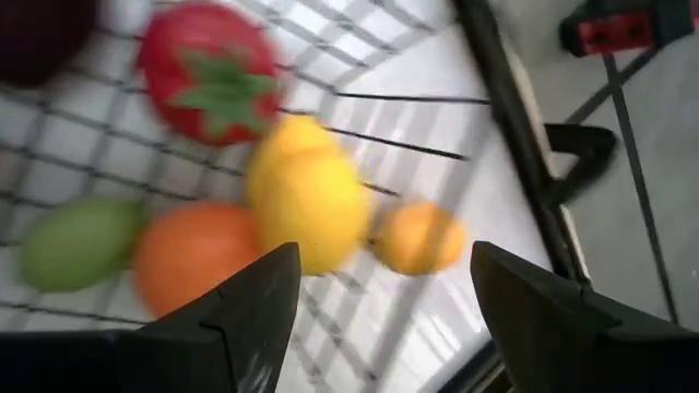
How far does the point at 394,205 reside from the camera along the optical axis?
285 millimetres

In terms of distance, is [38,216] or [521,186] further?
[521,186]

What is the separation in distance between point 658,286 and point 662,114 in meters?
1.116

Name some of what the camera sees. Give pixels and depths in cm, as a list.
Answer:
- lemon [309, 199]: 17.2 cm

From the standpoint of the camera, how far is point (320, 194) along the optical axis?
17.3 cm

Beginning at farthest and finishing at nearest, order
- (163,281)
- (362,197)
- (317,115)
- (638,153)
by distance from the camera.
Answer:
1. (638,153)
2. (317,115)
3. (362,197)
4. (163,281)

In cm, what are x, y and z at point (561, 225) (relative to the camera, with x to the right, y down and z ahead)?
(20.5, 2.7, 34.5)

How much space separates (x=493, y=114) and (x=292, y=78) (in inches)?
7.01

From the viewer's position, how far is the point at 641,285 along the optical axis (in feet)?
7.038

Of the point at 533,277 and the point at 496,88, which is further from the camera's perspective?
the point at 496,88

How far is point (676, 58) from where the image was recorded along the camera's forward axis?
1791 mm

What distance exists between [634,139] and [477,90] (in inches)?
79.68

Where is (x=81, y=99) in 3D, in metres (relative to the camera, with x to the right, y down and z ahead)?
(-0.148, -0.054, 0.191)

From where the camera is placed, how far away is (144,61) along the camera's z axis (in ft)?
0.525

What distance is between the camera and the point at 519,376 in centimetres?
8.2

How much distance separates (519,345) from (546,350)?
0.010 metres

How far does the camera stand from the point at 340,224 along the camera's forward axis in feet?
0.583

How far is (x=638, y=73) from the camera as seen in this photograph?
1.699m
